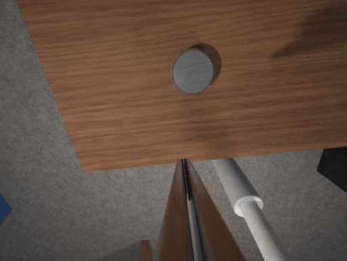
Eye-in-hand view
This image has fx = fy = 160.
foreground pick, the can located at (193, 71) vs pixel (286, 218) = the can located at (193, 71)
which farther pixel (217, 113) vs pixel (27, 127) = pixel (27, 127)
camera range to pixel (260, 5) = 29 cm
